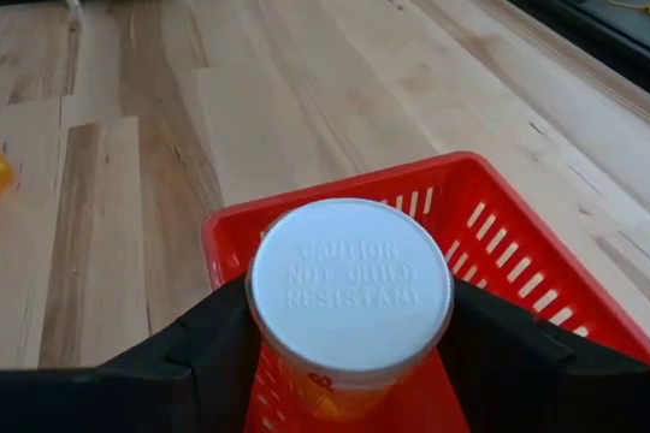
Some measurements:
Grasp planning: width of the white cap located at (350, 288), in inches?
1.8
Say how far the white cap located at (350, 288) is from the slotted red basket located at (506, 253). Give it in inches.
3.3
